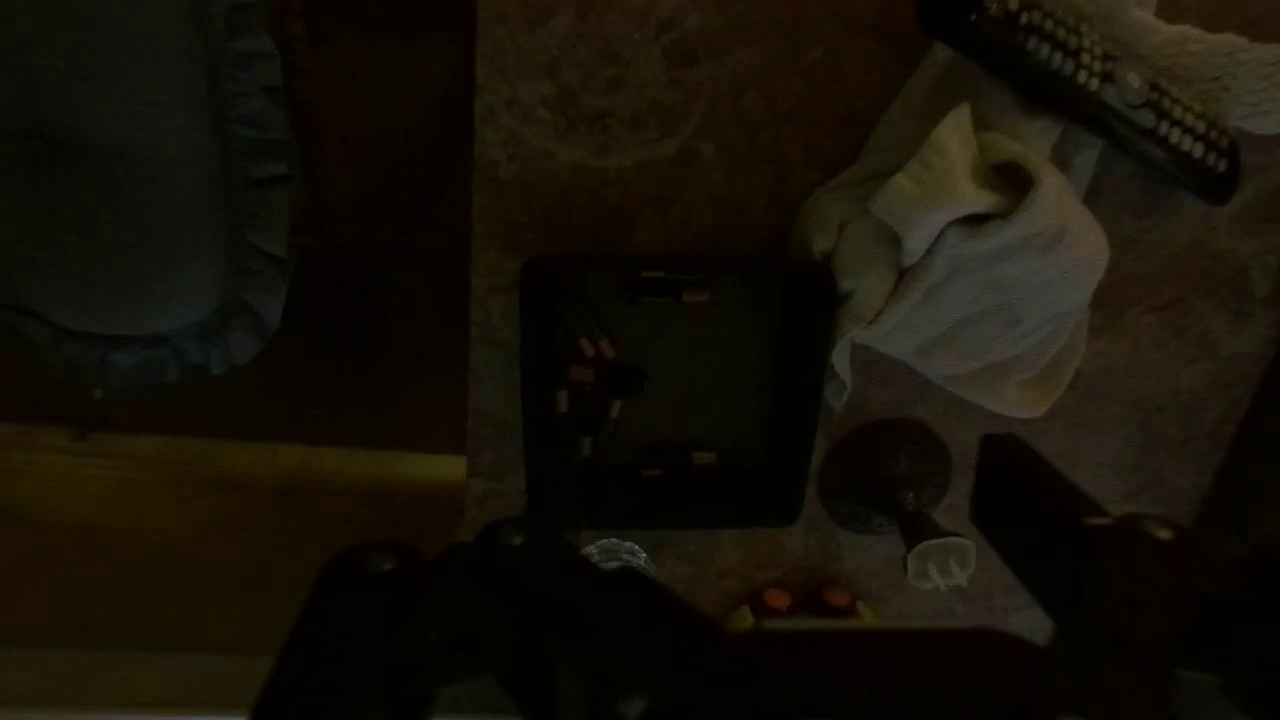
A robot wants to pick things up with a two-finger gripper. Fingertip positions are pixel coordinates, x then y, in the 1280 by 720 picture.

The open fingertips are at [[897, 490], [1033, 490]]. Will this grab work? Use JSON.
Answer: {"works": false, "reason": "slips"}

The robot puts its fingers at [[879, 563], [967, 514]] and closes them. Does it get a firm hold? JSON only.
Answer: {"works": true}

